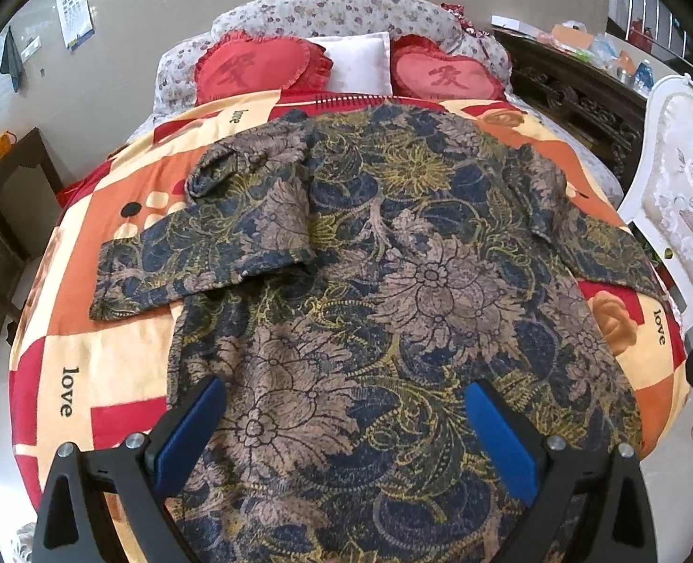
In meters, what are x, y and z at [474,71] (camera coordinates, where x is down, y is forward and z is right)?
(-0.719, 0.717, 0.430)

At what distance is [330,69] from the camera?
0.64 metres

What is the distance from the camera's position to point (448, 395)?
19.3 cm

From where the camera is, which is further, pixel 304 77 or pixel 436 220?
pixel 304 77

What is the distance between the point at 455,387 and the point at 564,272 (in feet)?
0.71

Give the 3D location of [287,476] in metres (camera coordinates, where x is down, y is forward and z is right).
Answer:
(0.123, 0.151, -0.038)

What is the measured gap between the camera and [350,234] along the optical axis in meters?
0.29

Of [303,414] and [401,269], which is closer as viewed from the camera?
[303,414]

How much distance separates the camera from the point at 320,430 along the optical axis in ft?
0.58

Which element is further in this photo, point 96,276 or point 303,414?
point 96,276

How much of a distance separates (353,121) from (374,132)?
40 mm

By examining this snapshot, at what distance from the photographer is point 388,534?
13.0 cm

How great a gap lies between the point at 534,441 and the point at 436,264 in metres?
0.21

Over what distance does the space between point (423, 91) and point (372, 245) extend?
0.77 m

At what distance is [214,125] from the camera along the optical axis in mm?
387

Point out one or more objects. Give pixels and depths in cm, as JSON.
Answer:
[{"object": "white pillow", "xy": [357, 64], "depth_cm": 67.7}]

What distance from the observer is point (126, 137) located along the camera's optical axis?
99.8 cm

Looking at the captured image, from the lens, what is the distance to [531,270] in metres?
0.27
